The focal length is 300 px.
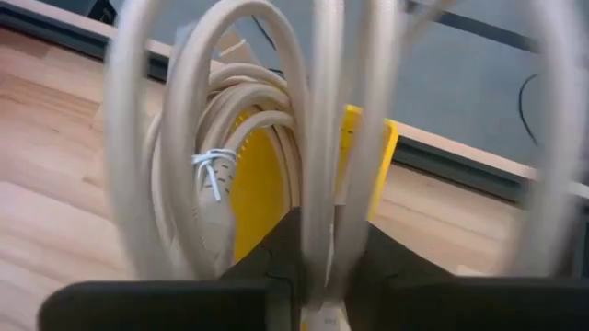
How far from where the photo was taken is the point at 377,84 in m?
0.07

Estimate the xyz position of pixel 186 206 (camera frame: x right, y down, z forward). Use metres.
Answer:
(-0.031, 0.012, 0.088)

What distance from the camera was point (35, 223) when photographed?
0.815ft

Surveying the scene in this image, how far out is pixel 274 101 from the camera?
6.49 inches

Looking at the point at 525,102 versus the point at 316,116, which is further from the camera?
the point at 525,102

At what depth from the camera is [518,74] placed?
4.215 feet

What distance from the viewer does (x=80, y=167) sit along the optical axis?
0.26 m

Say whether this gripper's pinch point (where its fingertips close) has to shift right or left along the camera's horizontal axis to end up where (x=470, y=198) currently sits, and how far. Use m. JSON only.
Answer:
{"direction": "right", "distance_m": 0.145}

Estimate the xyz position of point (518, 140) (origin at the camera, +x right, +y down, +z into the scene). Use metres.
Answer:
(0.924, -0.111, 1.205)

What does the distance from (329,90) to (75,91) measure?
0.998ft

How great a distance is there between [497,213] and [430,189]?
0.06 meters

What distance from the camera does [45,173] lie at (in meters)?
0.26

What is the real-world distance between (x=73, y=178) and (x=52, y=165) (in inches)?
0.94

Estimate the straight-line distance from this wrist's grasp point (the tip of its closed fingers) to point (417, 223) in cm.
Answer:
17.5

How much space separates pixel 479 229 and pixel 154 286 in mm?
280

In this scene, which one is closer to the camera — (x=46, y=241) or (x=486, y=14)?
(x=46, y=241)

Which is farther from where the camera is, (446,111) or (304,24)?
(304,24)

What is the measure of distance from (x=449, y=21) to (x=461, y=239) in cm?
144.0

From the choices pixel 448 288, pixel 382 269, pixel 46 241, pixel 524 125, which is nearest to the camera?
pixel 448 288

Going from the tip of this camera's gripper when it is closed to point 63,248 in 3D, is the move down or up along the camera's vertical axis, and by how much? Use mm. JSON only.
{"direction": "down", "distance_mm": 48}

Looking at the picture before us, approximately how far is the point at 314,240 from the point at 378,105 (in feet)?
0.12

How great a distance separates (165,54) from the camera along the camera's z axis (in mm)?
277

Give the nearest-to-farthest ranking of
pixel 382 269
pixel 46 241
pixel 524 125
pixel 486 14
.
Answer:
pixel 382 269, pixel 46 241, pixel 524 125, pixel 486 14

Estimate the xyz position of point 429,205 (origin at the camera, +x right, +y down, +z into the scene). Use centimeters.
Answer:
(11.8, 3.3, 25.6)

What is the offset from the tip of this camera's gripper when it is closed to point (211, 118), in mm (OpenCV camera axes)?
(-46, -40, 22)

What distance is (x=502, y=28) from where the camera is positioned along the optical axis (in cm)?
134.7

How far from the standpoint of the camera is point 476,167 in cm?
25.4
